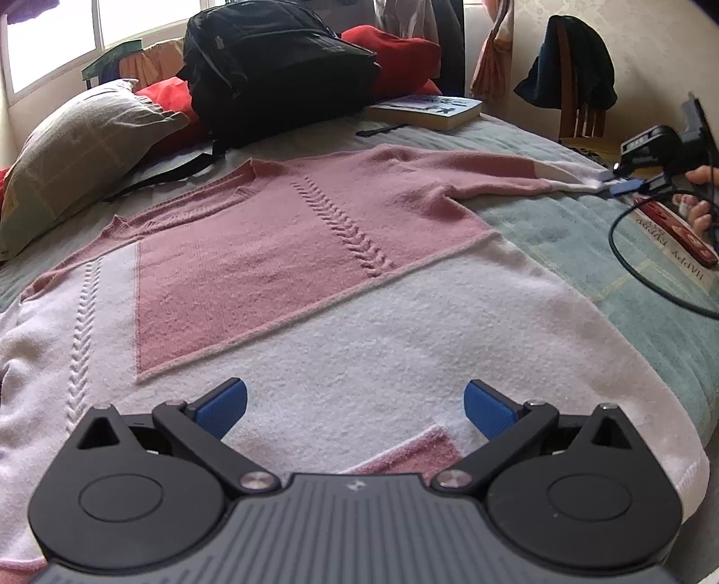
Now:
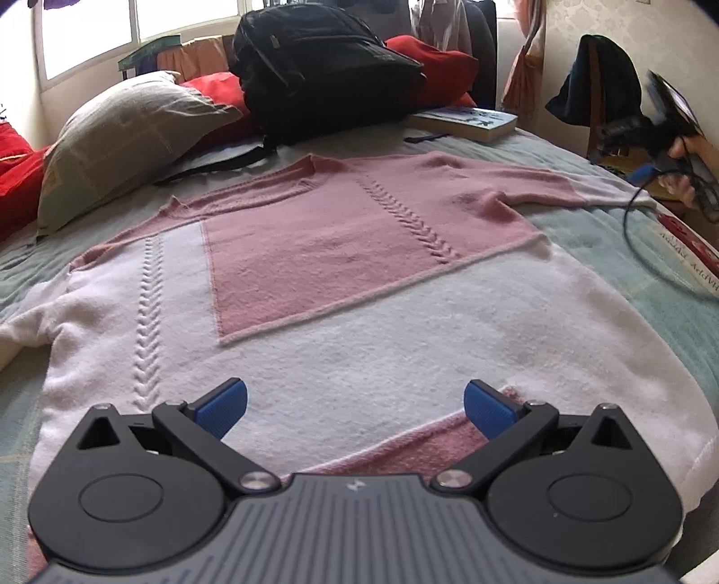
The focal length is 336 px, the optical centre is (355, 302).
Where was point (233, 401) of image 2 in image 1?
on the gripper
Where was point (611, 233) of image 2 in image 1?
[580, 223]
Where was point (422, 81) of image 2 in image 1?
[376, 71]
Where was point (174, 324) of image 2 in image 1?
[100, 359]
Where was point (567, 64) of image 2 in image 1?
[536, 46]
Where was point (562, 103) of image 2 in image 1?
[531, 86]
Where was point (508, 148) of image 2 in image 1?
[469, 135]
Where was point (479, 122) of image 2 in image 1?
[439, 110]
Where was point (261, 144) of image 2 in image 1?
[209, 150]
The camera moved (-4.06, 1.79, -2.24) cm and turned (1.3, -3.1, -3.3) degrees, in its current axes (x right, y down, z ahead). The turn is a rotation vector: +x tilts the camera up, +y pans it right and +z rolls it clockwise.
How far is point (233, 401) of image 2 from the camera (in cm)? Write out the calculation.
In image 1: it moves with the camera, so can't triangulate
Depth by eye ≈ 12.9 cm
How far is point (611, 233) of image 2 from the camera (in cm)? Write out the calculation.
In image 1: (580, 223)
Lens distortion: too large to triangulate
Depth by eye ≈ 30.7 cm
